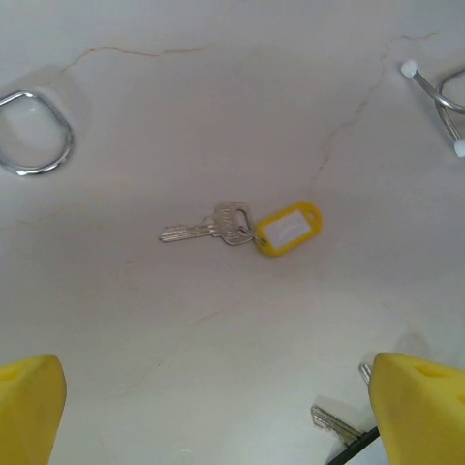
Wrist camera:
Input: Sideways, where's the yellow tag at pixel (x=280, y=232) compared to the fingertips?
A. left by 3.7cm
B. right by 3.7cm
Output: B
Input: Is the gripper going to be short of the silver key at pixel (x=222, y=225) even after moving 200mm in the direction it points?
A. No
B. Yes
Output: A
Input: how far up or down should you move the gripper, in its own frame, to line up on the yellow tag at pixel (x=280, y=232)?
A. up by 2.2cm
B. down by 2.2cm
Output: B
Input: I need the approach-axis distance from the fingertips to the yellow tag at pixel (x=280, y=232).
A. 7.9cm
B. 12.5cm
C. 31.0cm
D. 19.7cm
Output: B
